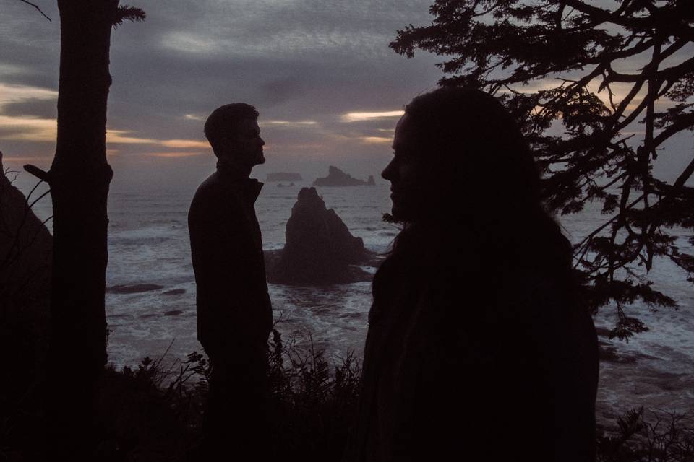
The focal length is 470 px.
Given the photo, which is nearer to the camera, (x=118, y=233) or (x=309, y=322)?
(x=309, y=322)

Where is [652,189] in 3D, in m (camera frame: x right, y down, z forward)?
(3.36, -0.46, 5.11)

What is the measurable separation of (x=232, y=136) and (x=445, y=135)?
2.48 m

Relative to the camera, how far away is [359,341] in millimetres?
20406

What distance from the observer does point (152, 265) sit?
3994cm

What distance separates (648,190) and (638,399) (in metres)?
13.3

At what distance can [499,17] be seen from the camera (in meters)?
5.51

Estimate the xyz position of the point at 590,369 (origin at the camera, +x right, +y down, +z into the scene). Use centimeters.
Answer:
(57, 32, 108)

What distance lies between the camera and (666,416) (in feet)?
46.6

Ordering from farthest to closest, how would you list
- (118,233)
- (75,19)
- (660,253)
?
(118,233), (660,253), (75,19)

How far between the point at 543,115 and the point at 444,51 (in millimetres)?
1488

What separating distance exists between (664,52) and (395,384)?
5.39m

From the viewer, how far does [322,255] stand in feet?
119

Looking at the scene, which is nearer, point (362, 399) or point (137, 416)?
point (362, 399)

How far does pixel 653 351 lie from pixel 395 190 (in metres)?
23.1

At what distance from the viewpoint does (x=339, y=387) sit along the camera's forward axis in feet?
14.5

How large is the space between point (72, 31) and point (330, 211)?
1512 inches

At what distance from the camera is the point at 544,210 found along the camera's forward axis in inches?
52.1

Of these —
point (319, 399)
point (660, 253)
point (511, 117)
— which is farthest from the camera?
point (660, 253)

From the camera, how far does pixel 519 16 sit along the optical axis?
5.40m

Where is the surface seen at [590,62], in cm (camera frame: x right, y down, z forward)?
(255, -177, 488)

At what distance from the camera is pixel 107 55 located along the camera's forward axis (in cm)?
275
